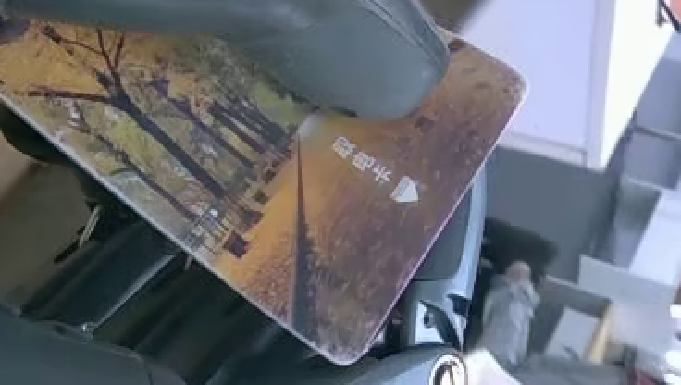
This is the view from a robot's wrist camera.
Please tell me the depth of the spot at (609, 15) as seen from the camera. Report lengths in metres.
0.584 metres.
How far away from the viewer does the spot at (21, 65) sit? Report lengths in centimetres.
10.8 centimetres.
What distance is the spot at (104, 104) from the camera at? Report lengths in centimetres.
11.2 centimetres.
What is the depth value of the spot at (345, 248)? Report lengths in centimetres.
12.2 centimetres.
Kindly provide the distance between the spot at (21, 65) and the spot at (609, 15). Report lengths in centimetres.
54.7 centimetres.
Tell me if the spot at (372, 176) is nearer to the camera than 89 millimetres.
No.
